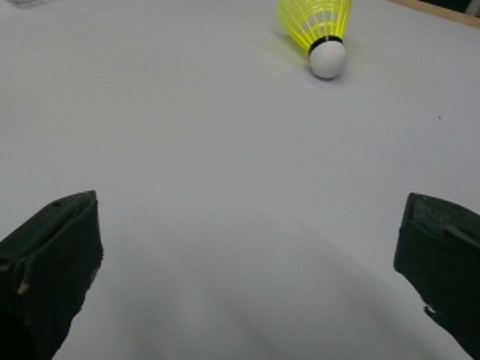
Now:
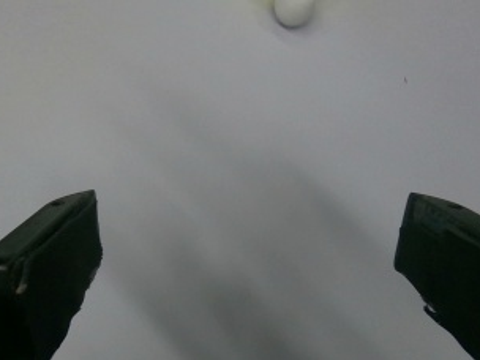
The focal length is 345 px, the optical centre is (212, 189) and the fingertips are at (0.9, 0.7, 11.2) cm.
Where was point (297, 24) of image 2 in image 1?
[331, 76]
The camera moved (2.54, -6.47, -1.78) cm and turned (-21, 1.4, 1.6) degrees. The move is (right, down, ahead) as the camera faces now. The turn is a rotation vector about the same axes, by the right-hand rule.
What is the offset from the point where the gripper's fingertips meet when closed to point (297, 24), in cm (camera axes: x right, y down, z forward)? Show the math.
Match in image 1: (331, 76)
Lens distortion: small
Corrected for the turn = (331, 76) rotated by (21, -1.4, -1.6) degrees = (341, -94)
Shift in y = -94 - 24 = -118 px
Pixels from centre = -94 - 189 = -283 px
Depth = (focal length * move down - pixels from centre * move ahead) / shift = (345 * (-6.47) - (-283) * (-1.78)) / (-118) = (-2232.15 - 503.74) / (-118) = -2735.89 / (-118) = 23.2 cm
Right of the camera = (x - centre x) * depth / focal length = (297 - 212) * 23.2 / 345 = 5.7 cm
Down from the camera = (y - centre y) * depth / focal length = (24 - 189) * 23.2 / 345 = -11.1 cm
Offset = (right, down, depth) - fingertips = (5.7, -11.1, 23.2) - (0.9, 0.7, 11.2) = (4.8, -11.8, 12.0) cm
Between the fingers? no
